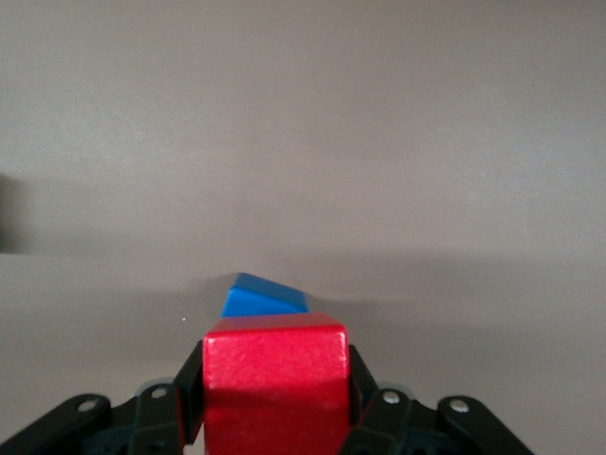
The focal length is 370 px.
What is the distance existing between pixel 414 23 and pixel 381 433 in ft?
0.857

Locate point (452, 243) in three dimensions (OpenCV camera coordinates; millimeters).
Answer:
(107, 10, 268)

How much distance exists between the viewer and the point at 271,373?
0.129m

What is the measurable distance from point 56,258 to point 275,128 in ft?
0.587

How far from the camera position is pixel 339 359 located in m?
0.130

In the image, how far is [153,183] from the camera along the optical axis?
10.05 inches

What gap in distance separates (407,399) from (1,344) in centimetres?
28.8

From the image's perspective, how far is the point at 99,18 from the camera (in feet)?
0.807

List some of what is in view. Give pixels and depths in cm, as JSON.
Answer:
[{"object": "red block", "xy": [274, 384], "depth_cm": 12.9}]

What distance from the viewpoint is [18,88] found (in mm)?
247

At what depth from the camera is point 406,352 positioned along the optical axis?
272mm

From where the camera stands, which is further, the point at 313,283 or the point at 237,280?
the point at 313,283

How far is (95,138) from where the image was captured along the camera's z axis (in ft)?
0.825

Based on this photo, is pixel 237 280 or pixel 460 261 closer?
pixel 237 280

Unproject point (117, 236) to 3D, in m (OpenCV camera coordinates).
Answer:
(-0.132, 0.005, 0.257)

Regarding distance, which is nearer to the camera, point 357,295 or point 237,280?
point 237,280

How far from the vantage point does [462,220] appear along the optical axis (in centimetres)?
26.7

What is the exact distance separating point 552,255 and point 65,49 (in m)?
0.376
